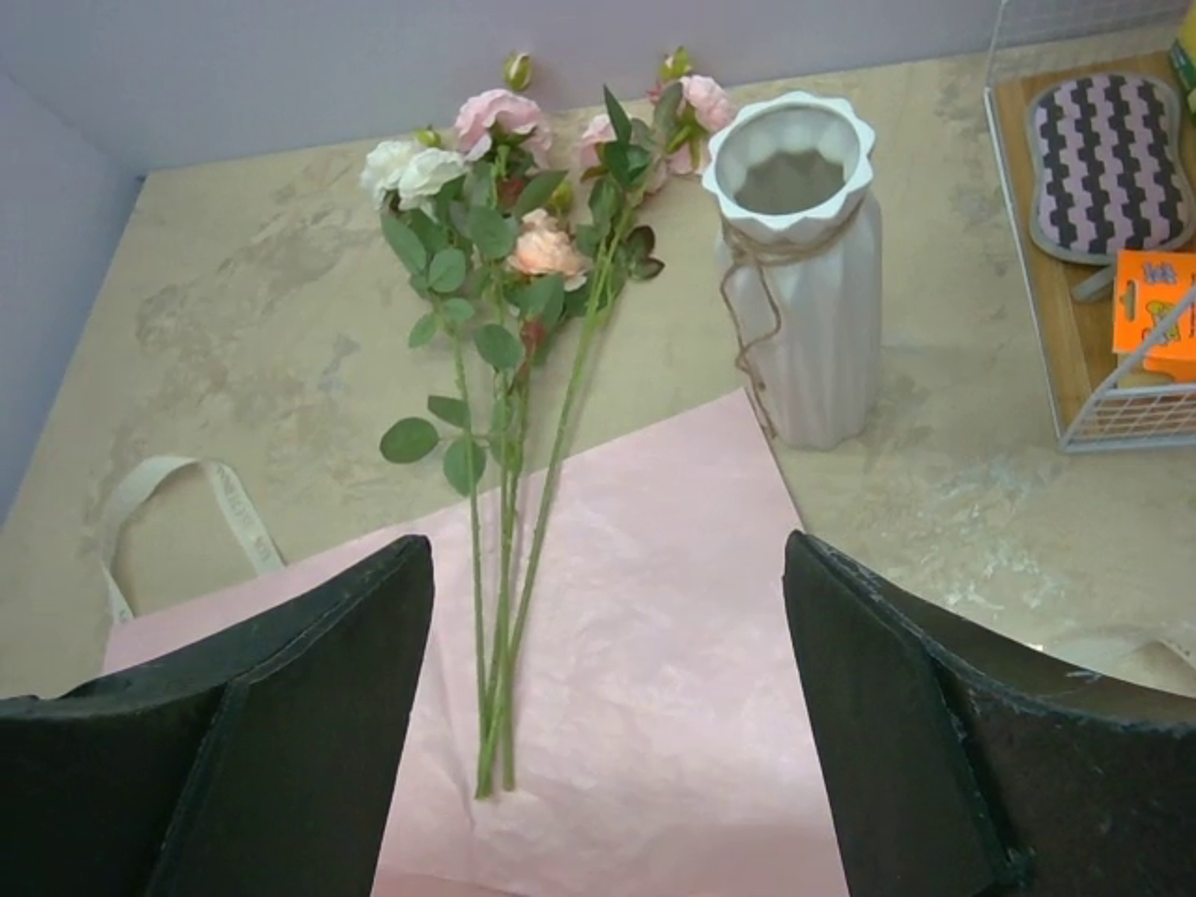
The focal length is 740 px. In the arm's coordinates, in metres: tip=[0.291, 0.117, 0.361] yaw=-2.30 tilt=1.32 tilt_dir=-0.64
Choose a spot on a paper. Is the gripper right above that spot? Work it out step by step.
Paper: at (669, 780)
Spot straight below the gripper: (785, 711)
Error right in the image ≈ -0.074 m
Error up in the image ≈ -0.039 m
Image right, in the arm's axes = (cos(yaw), sin(yaw)) = (cos(-2.30), sin(-2.30)) = (-0.666, -0.746)
Image up, in the arm's axes = (-sin(yaw), cos(yaw)) = (0.746, -0.666)
Move = error right * image right + error up * image up = -0.074 * (-0.666, -0.746) + (-0.039) * (0.746, -0.666) = (0.020, 0.081) m
New position = tip + move = (0.291, 0.117) + (0.020, 0.081) = (0.311, 0.198) m
Distance to move = sqrt(0.020^2 + 0.081^2) = 0.083 m
Lined up (within 0.02 m)? 0.083 >= 0.02, so no
